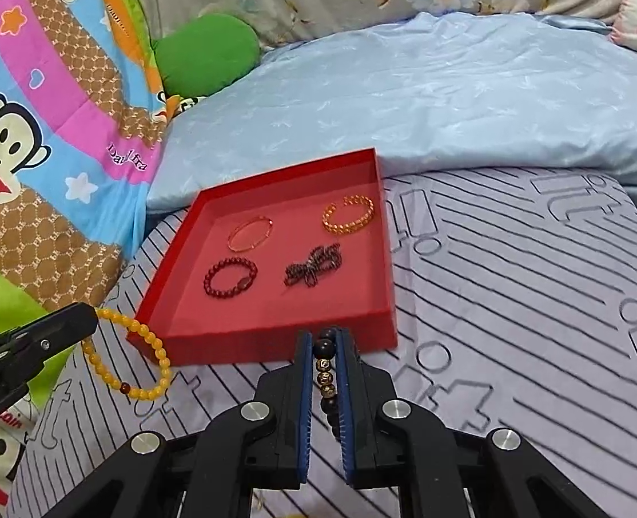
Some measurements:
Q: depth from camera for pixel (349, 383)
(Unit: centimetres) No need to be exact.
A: 9
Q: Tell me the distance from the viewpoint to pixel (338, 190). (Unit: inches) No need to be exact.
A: 17
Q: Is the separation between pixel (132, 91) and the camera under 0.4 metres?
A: Nope.
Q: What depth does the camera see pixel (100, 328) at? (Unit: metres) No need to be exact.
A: 0.39
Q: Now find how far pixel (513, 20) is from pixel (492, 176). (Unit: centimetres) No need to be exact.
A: 75
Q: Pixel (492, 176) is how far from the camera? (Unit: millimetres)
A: 371
